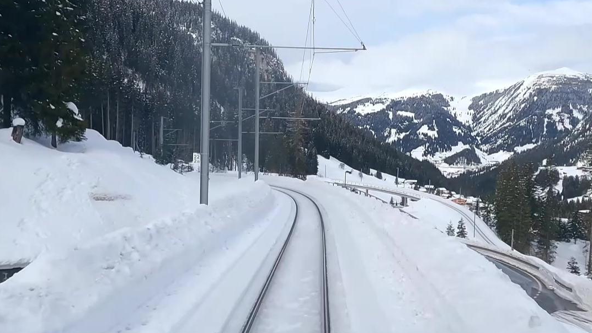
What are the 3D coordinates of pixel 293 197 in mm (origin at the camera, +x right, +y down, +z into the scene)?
(-160, 2413, 35518)

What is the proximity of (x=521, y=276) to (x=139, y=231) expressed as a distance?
60.4 ft

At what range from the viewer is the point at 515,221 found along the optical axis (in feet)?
154

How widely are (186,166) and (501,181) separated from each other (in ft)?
130

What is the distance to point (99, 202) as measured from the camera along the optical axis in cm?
2181

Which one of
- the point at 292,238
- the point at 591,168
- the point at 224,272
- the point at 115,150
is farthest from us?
the point at 591,168

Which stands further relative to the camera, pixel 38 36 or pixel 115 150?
pixel 115 150

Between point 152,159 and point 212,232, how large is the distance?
3415 centimetres

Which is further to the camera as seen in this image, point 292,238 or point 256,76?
point 256,76

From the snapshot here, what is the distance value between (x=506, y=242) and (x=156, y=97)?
59.7 m

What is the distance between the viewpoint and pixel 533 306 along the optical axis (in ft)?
20.5

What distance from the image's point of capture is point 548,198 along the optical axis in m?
64.7

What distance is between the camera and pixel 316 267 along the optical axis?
11707 mm

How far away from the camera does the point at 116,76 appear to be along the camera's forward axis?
216 feet

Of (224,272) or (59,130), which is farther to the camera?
(59,130)

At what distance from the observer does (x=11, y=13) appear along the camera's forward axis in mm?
26223

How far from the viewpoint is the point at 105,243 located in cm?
841

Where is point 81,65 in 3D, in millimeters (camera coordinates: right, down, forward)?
(-12534, -5927, 28053)

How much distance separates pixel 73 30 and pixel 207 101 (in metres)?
19.7

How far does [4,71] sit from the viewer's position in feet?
84.4

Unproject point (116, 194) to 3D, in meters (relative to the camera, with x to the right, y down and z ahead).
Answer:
(-8.78, 1.37, 23.27)

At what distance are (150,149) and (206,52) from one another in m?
61.5

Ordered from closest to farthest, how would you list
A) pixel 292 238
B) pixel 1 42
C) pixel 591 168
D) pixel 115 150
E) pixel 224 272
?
pixel 224 272, pixel 292 238, pixel 1 42, pixel 115 150, pixel 591 168
